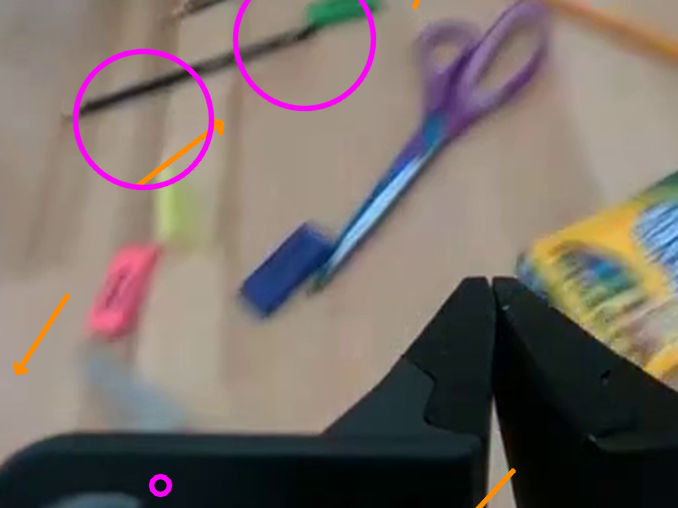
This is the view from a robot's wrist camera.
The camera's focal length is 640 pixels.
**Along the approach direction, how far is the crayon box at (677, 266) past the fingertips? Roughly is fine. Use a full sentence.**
The approach-axis offset between the TCP and the crayon box at (677, 266) is 14 centimeters.

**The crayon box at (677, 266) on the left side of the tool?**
No

